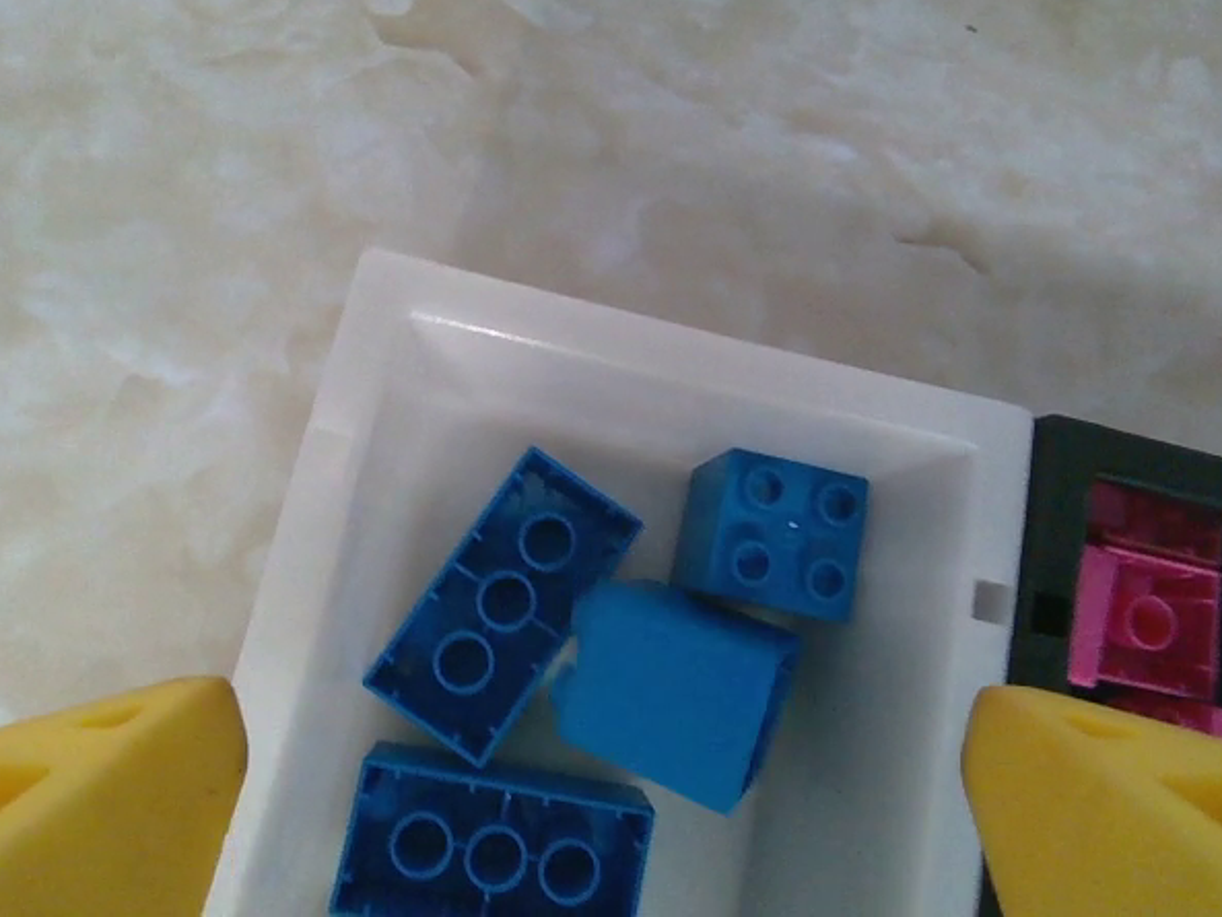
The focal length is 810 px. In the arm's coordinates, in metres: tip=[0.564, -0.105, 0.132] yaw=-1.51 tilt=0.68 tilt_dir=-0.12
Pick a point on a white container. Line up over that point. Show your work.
White container: pixel (456, 369)
Where the gripper would land: (545, 669)
Error right in the image ≈ -0.020 m
Error up in the image ≈ 0.058 m
Image right, in the arm's axes = (cos(yaw), sin(yaw)) = (cos(-1.51), sin(-1.51)) = (0.061, -0.998)
Image up, in the arm's axes = (-sin(yaw), cos(yaw)) = (0.998, 0.061)
Move = error right * image right + error up * image up = -0.020 * (0.061, -0.998) + 0.058 * (0.998, 0.061) = (0.057, 0.023) m
Target = tip + move = (0.564, -0.105) + (0.057, 0.023) = (0.621, -0.082) m
Length of the move = sqrt(0.057^2 + 0.023^2) = 0.061 m
Lined up to begin with (within 0.02 m)? 0.061 >= 0.02, so no
